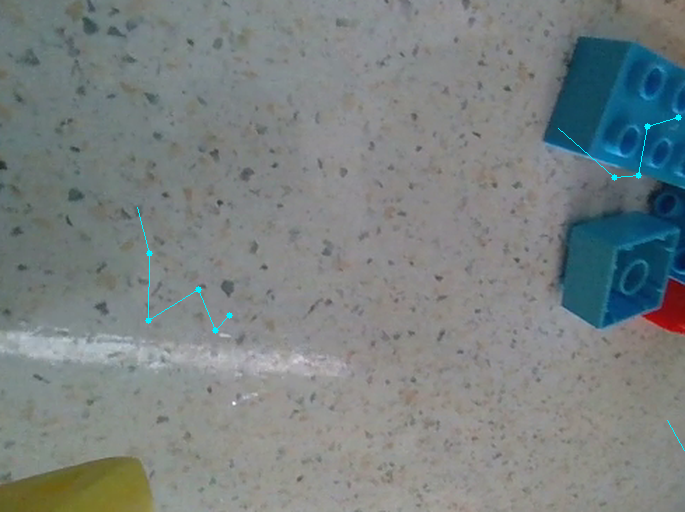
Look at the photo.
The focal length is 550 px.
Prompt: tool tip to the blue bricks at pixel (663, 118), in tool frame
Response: 7.1 cm to the right; 4.6 cm up; 9.9 cm forward

